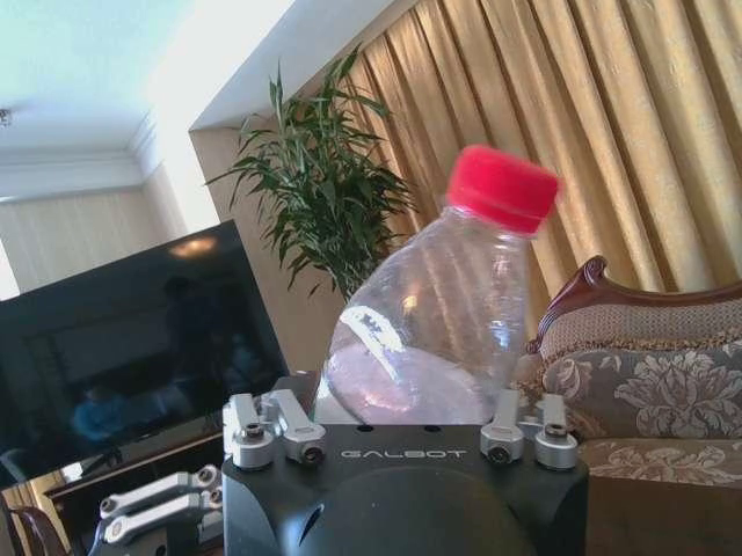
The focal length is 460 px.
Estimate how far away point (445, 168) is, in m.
2.421
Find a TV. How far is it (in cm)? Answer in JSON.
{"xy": [119, 352], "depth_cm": 228.9}
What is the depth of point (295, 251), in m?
2.705
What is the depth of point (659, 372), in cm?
124.6
